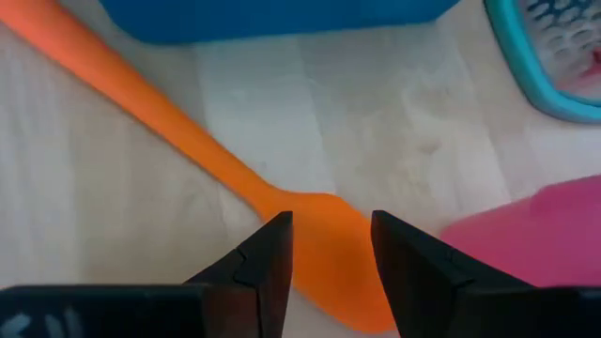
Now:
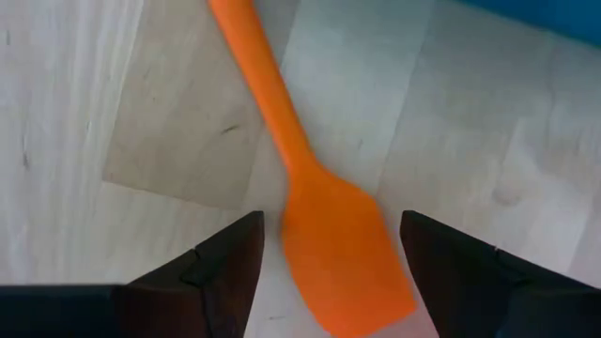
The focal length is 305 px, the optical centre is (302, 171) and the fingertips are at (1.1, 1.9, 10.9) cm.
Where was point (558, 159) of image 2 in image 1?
[442, 105]
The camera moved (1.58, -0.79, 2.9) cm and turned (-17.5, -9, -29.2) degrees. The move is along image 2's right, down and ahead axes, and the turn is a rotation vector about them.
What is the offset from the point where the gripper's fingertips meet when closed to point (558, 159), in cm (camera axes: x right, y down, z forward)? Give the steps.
Same point in image 1: (442, 105)
Lens distortion: too large to triangulate
Depth by eye ≈ 9.6 cm
Right of the camera = (x − centre x) × depth ÷ focal length = (558 − 302) × 9.6 ÷ 305 = 8.1 cm
Down from the camera = (y − centre y) × depth ÷ focal length = (159 − 171) × 9.6 ÷ 305 = -0.4 cm
From the fingertips = (right, down, depth) − fingertips = (8.1, -0.4, 9.6) − (1.1, 1.9, 10.9) = (7.0, -2.3, -1.3) cm
Between the fingers? no
